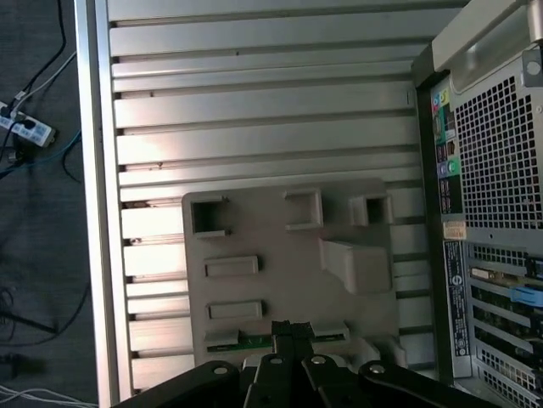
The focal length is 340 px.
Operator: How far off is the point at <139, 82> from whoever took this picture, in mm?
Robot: The depth is 365 mm.
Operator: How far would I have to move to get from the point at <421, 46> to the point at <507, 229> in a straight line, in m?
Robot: Around 0.228 m.
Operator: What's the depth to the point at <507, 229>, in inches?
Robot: It's 10.0 in away.
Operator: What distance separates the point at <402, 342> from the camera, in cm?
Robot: I'd estimate 36.0 cm.
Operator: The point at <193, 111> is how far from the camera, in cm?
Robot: Roughly 36.4 cm.
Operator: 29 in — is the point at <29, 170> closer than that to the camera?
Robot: no
